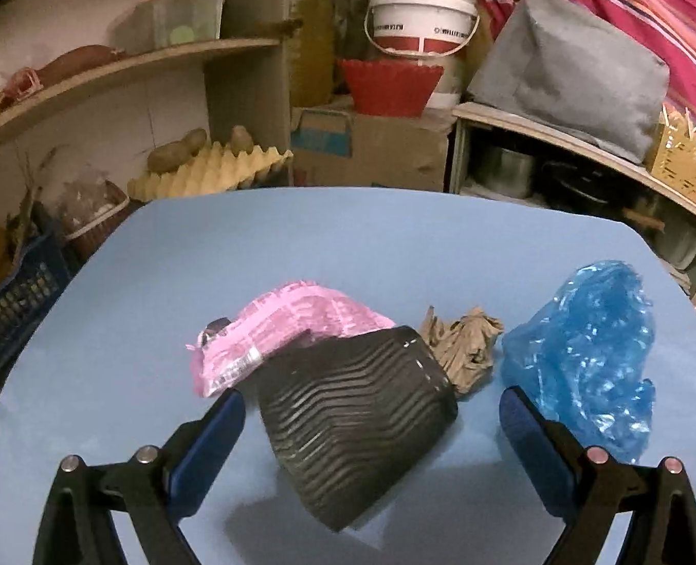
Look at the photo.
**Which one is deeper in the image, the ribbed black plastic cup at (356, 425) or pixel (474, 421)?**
pixel (474, 421)

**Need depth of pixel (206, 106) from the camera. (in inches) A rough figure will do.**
27 in

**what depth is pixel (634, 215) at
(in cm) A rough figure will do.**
53 cm

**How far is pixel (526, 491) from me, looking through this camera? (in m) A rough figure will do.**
0.11 m

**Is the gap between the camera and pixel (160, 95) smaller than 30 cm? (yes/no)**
no

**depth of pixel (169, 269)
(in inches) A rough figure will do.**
10 in

